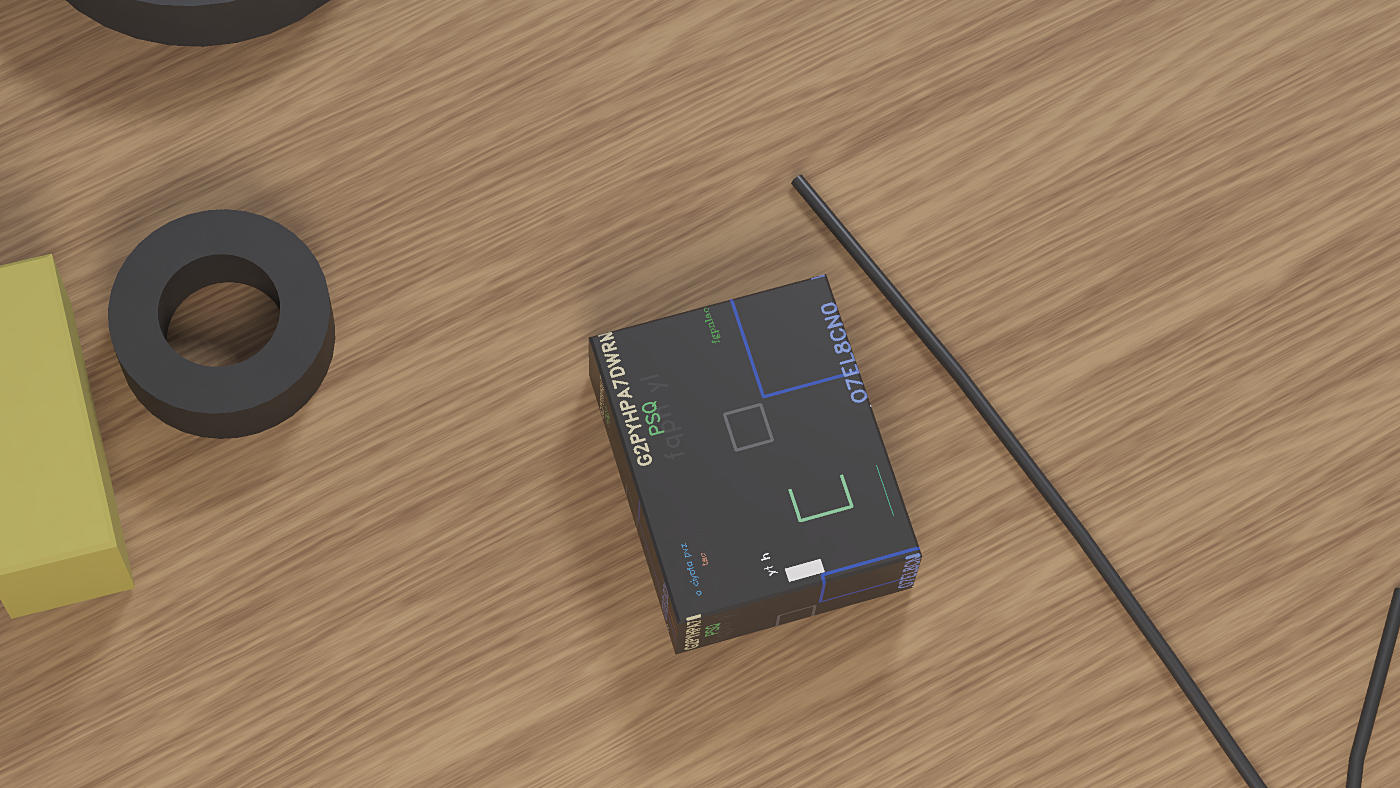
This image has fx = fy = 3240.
Prompt: Find the real distance, not the image one, between the spot at pixel x=19, y=574 and the box at pixel x=752, y=463. I need it in inches.
Response: 7.3

Prompt: What's the spatial distance between the spot at pixel x=686, y=328 and the spot at pixel x=167, y=314? I need it in inches.
Response: 5.5

Prompt: Range to the spot at pixel x=488, y=51? I need it in inches.
Response: 35.4

Prompt: Tell me the distance from the camera to the spot at pixel x=167, y=314. I need it in inches.
Response: 34.0

Prompt: Camera distance of the box at pixel x=752, y=463? I need it in inches.
Response: 32.6

